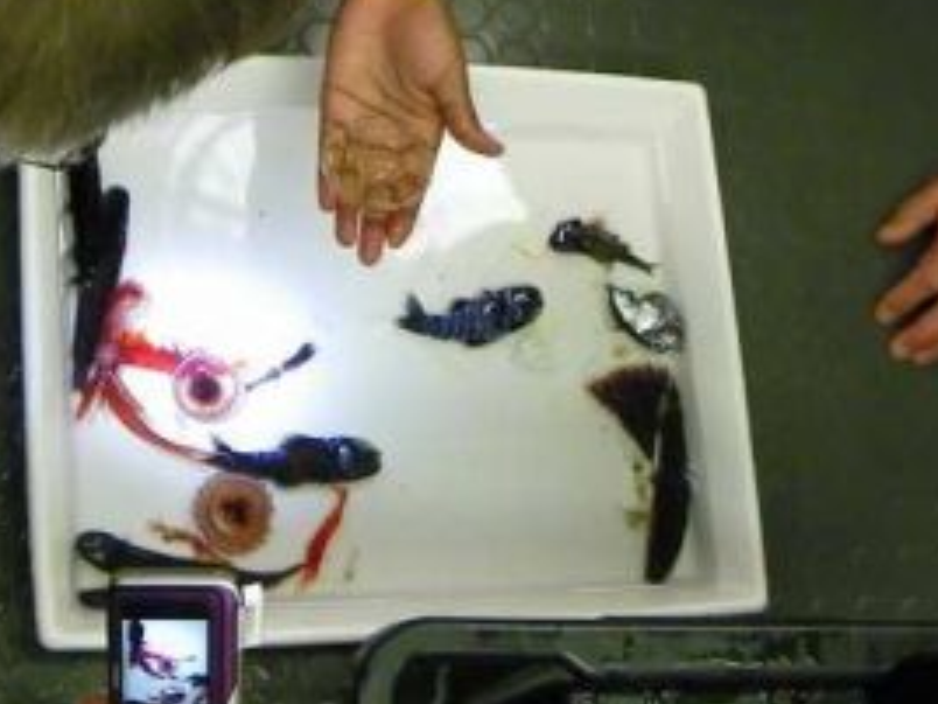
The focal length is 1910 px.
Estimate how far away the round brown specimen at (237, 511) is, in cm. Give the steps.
Endpoints: (232, 474), (232, 560)
Physical size: about 5.4 cm
Size in pixels = 560 - 474 = 86 px
Distance from the camera = focal length * physical size / size in pixels = 1910 * 5.4 / 86 = 119.9 cm
